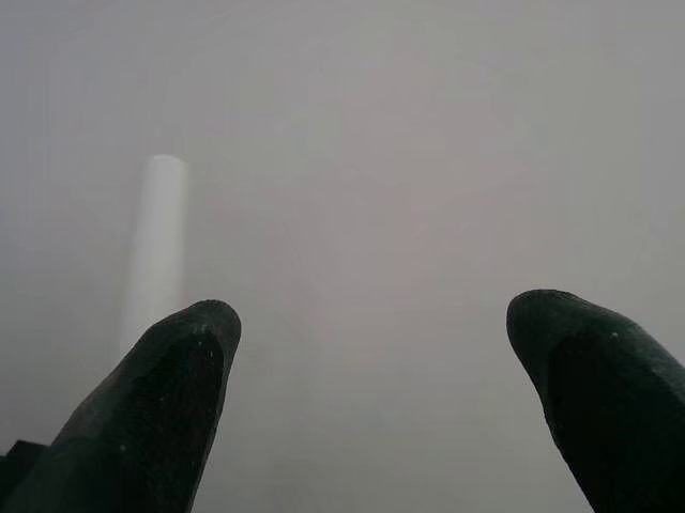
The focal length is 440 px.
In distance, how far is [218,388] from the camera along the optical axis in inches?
3.22

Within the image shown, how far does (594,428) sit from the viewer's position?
68 millimetres

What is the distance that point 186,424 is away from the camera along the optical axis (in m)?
0.070

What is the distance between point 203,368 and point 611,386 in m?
0.066

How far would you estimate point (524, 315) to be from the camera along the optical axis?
9.2 cm

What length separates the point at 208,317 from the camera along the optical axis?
3.33 inches

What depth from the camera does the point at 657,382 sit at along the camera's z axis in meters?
0.063

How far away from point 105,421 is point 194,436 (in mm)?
16

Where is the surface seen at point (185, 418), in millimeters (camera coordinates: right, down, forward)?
(-26, 26, 70)

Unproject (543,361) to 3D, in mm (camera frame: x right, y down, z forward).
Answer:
(37, 20, 84)

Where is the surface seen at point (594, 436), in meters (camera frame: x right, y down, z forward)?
(0.038, 0.028, 0.068)

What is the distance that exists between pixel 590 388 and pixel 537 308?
0.071 ft

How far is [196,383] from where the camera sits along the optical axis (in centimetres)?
7.4

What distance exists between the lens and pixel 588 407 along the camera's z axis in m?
0.070

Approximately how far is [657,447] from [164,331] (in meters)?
0.077

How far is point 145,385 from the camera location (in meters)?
0.066

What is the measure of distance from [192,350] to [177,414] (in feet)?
0.037
